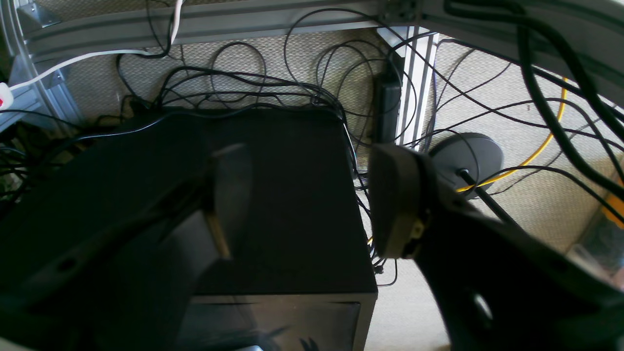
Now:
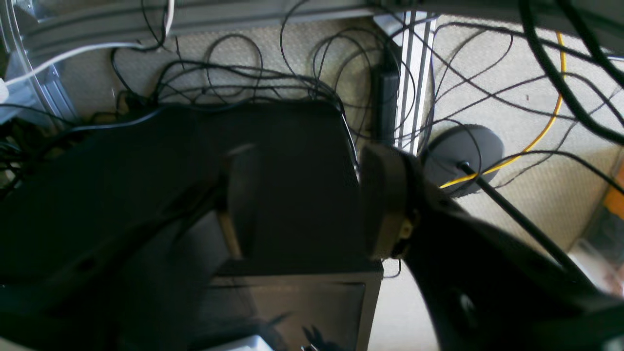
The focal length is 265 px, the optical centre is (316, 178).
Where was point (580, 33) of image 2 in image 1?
[574, 75]
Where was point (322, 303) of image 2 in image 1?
[319, 319]
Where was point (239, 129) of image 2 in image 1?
[242, 138]
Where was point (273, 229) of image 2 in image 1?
[274, 246]
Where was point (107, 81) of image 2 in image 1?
[113, 85]
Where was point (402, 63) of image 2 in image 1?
[404, 74]
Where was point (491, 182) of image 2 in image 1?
[490, 189]
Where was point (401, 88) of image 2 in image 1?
[403, 98]
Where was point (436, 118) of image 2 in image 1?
[436, 126]
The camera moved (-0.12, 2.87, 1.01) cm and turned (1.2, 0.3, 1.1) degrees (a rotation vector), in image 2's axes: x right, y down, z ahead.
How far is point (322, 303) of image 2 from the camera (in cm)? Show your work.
Match in image 1: (319, 319)
Lens distortion: small
Corrected for the turn = (319, 319) rotated by (-1.2, -0.3, -1.1) degrees = (320, 326)
Shift in y = 326 − 303 = 23 px
Pixels from centre = 326 − 178 = 148 px
Depth = (focal length × move down − pixels from centre × move ahead) ÷ shift = (265 × 2.87 − 148 × 1.01) ÷ 23 = (760.55 − 149.48) ÷ 23 = 611.07 ÷ 23 = 26.6 cm
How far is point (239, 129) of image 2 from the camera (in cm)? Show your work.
Match in image 1: (242, 138)
Lens distortion: small
Corrected for the turn = (242, 138) rotated by (-1.2, -0.3, -1.1) degrees = (240, 145)
Shift in y = 145 − 129 = 16 px
Pixels from centre = 145 − 178 = -33 px
Depth = (focal length × move down − pixels from centre × move ahead) ÷ shift = (265 × 2.87 − (-33) × 1.01) ÷ 16 = (760.55 − (-33.33)) ÷ 16 = 793.88 ÷ 16 = 49.6 cm
